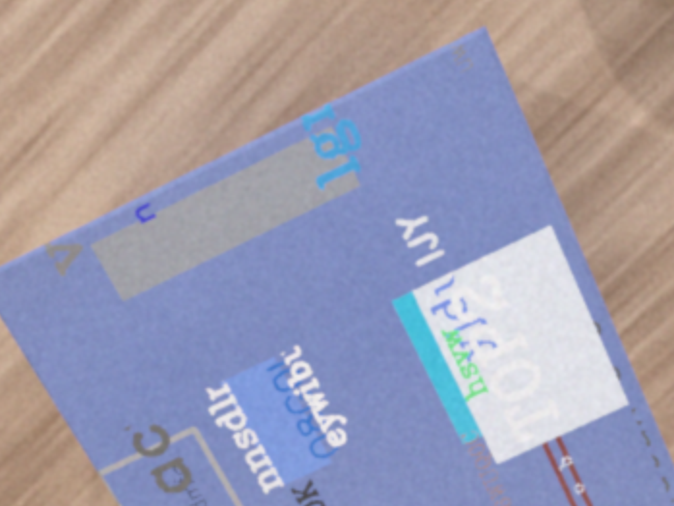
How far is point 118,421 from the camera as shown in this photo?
0.13m

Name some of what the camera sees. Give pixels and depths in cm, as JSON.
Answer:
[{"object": "box", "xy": [350, 377], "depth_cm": 12.9}]

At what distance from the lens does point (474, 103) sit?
121 mm

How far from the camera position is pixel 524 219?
0.12 meters

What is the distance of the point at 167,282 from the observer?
12.7 centimetres

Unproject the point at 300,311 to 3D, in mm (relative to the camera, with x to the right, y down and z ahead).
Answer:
(-5, 9, 127)

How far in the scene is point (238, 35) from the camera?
19.1 cm

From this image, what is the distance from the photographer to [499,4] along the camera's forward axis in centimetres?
18.7

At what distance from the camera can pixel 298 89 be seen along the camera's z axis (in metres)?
0.19

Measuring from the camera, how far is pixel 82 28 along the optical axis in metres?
0.19
